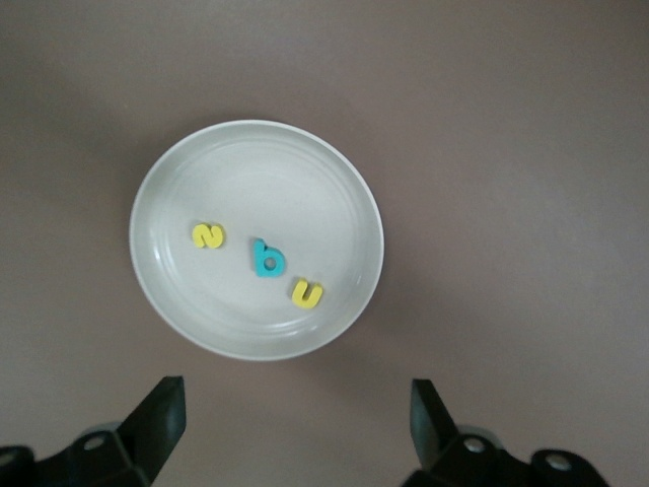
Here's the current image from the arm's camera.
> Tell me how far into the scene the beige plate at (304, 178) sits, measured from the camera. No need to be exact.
12 inches
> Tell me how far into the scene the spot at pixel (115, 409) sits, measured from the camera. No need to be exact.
15 inches
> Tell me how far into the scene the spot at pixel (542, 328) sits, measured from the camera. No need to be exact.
14 inches
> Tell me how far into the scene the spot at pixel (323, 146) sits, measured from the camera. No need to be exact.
11 inches
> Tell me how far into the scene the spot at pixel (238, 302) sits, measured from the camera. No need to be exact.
14 inches
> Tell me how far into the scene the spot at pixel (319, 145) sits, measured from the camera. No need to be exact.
11 inches
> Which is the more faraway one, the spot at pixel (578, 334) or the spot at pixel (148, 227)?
the spot at pixel (578, 334)
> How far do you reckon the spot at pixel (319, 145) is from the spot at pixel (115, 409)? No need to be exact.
13 inches
